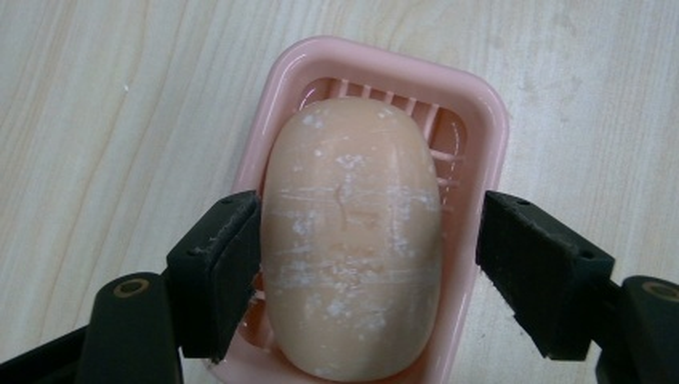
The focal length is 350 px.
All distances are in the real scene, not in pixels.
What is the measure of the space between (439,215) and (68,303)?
156 mm

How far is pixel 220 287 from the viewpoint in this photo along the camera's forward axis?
0.069m

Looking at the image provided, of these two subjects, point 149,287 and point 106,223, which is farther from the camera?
point 106,223

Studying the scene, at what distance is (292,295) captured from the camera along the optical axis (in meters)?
0.102

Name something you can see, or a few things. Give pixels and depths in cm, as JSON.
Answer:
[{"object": "soap bar", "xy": [353, 240], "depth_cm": 10.1}, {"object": "dish", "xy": [487, 130], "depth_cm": 11.7}]

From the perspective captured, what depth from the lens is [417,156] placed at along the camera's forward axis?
10.6cm

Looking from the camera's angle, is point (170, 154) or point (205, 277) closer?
point (205, 277)

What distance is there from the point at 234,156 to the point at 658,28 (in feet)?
0.632

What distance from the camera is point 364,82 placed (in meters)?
0.126

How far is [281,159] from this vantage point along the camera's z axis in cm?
10.8

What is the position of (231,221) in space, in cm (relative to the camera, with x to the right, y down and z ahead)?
(-2.4, 0.7, 7.8)

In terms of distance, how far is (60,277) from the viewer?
147 mm

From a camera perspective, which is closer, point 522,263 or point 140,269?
point 522,263

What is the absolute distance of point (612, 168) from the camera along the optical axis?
0.147 metres

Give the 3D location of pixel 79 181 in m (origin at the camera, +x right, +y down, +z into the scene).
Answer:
(-0.113, -0.005, 0.150)

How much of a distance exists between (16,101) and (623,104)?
266 millimetres

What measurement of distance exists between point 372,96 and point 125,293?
10.1 cm

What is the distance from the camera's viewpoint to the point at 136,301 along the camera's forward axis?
0.061 m
